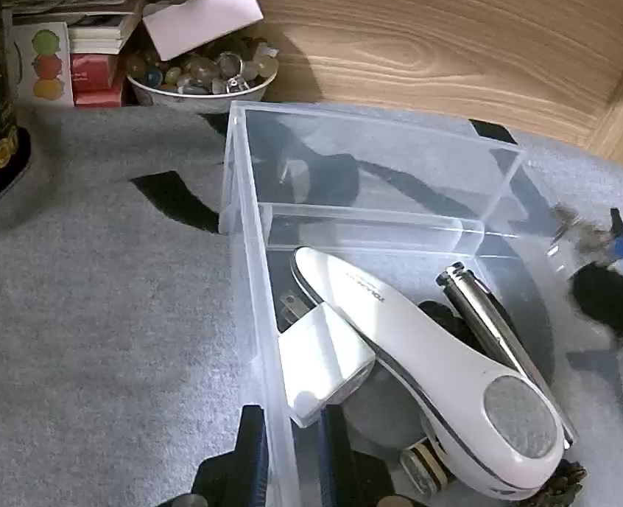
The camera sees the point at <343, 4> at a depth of 340 millimeters.
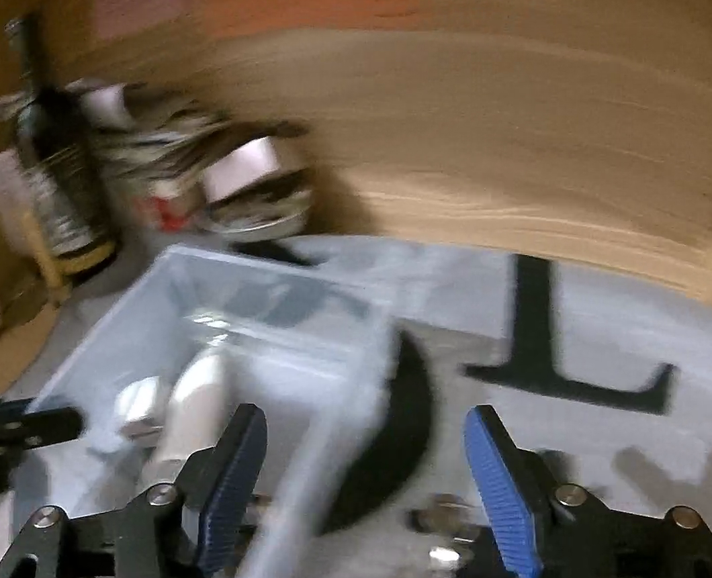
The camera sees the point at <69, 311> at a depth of 318 millimeters.
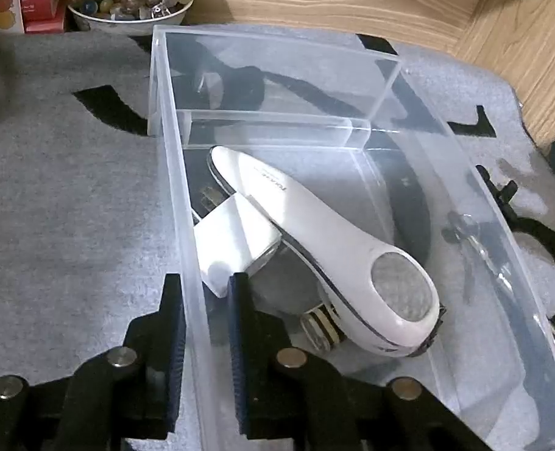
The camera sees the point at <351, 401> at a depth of 75 millimeters.
